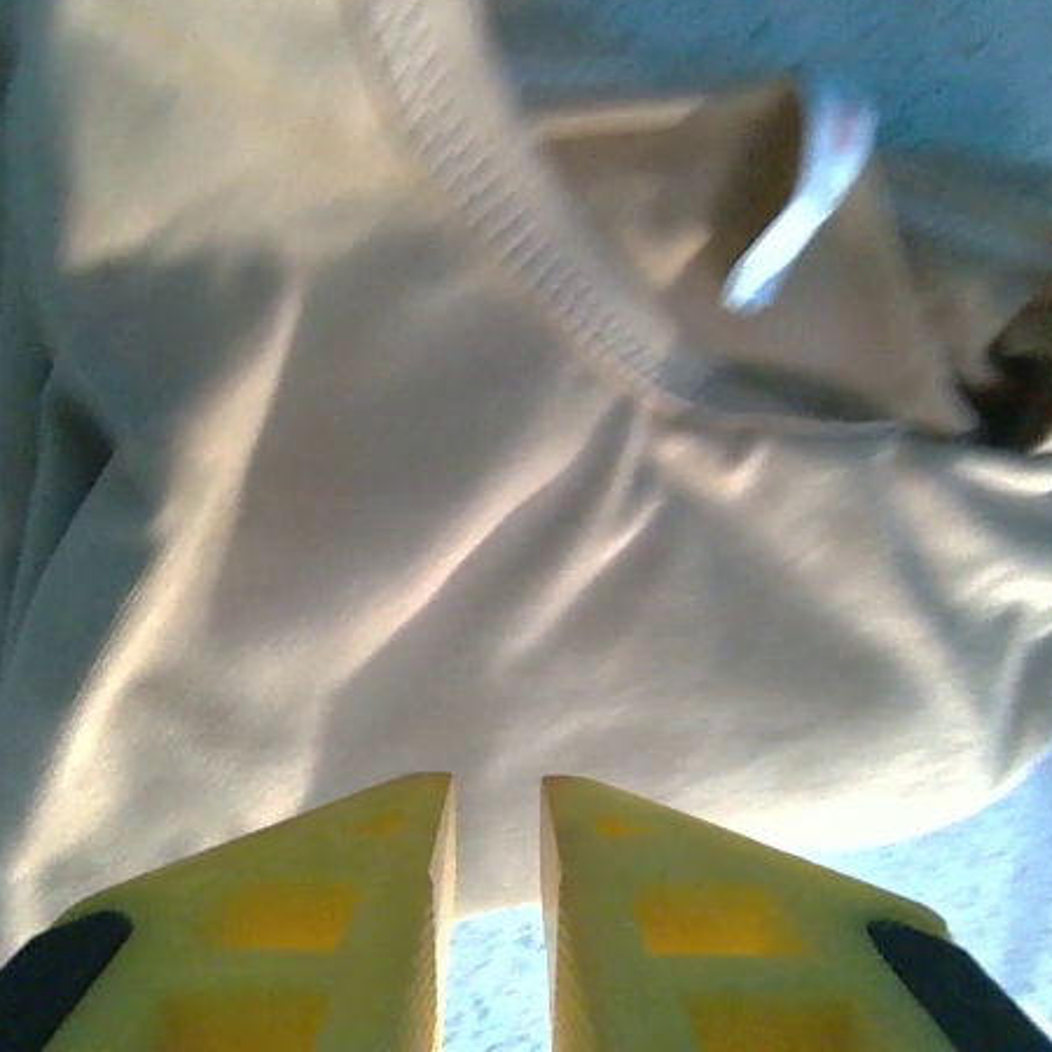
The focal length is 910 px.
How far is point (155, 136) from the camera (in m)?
0.091
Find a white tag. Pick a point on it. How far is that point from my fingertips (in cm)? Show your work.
Where the fingertips would meet: at (496, 824), depth ≈ 9.3 cm
White tag: at (840, 122), depth ≈ 12.0 cm
Forward = object depth - fingertip depth = 12.0 - 9.3 = 2.7 cm
Right of the fingertips ≈ 4.6 cm
Down from the fingertips ≈ -8.3 cm
Distance = √(forward² + right² + down²) = √(2.7² + 4.6² + (-8.3)²) = 9.9 cm
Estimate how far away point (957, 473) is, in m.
0.168
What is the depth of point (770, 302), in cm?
14.8
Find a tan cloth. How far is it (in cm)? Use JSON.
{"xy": [393, 461], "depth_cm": 12.1}
